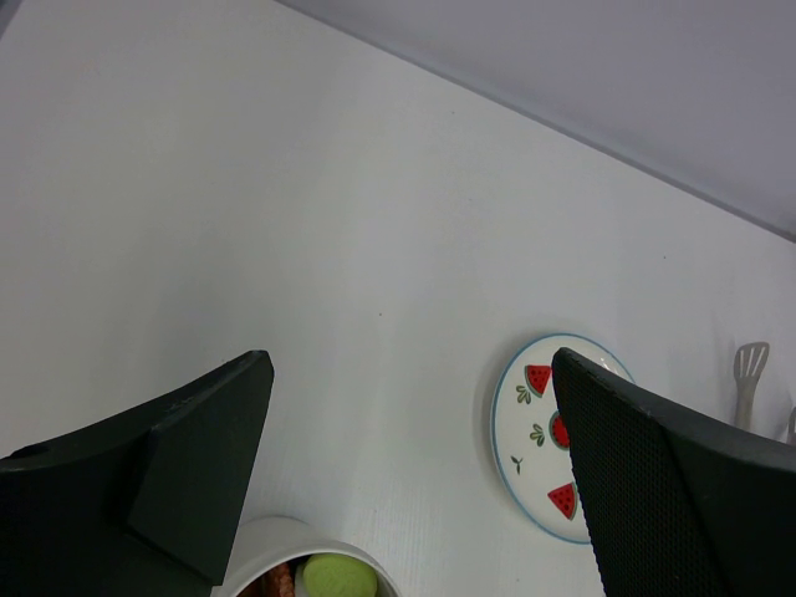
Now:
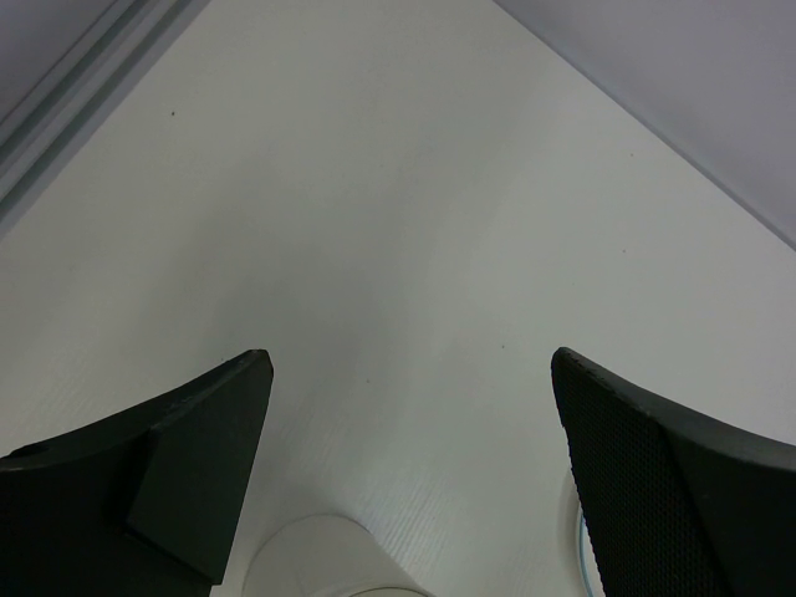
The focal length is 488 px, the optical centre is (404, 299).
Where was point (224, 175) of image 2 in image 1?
[54, 229]
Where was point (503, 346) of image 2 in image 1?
[380, 313]
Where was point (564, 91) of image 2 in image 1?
[374, 71]
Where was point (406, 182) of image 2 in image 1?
[244, 189]
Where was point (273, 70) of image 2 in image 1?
[76, 116]
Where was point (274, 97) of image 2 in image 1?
[85, 142]
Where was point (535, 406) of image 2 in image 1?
[426, 358]
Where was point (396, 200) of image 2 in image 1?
[239, 209]
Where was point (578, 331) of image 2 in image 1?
[448, 280]
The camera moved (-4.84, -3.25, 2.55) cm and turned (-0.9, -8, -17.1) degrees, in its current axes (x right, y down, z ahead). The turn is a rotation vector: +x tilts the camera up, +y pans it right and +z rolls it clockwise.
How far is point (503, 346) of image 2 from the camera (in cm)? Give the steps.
Match in image 1: (380, 313)
Lens distortion: small
With the camera's turn undone = (380, 313) rotated by (0.9, 8, 17.1) degrees = (445, 308)
Shift in x = 445 - 503 = -58 px
Pixels from centre = 445 - 404 = 41 px
Depth = (focal length * move right - pixels from centre * move ahead) / shift = (488 * (-4.84) - 41 * 2.55) / (-58) = (-2361.92 - 104.55) / (-58) = -2466.47 / (-58) = 42.5 cm
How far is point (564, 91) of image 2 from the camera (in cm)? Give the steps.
Match in image 1: (374, 71)
Lens distortion: small
With the camera's turn undone = (374, 71) rotated by (0.9, 8, 17.1) degrees = (512, 71)
Shift in x = 512 - 564 = -52 px
Pixels from centre = 512 - 404 = 108 px
Depth = (focal length * move right - pixels from centre * move ahead) / shift = (488 * (-4.84) - 108 * 2.55) / (-52) = (-2361.92 - 275.4) / (-52) = -2637.32 / (-52) = 50.7 cm
